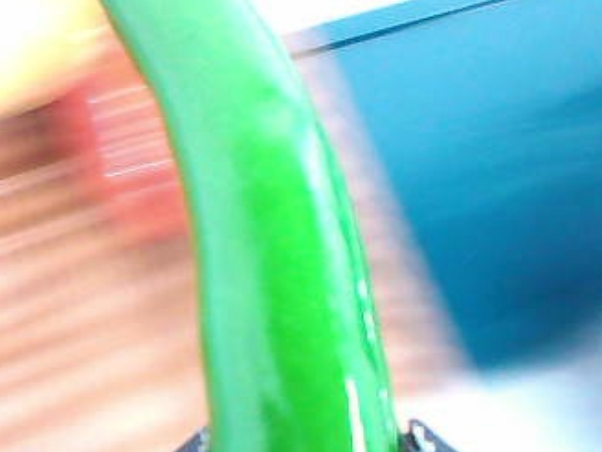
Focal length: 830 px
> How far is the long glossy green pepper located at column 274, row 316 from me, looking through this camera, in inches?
Roughly 4.1 in from the viewpoint.
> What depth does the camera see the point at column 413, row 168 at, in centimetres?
Looks like 34.6 cm.
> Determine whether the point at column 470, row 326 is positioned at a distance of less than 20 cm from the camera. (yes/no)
no
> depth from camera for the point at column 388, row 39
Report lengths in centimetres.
36.5 cm, roughly.
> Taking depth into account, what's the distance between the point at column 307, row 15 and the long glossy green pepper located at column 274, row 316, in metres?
Somewhere around 0.275 m.
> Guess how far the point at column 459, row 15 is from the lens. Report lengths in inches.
About 14.8 in.
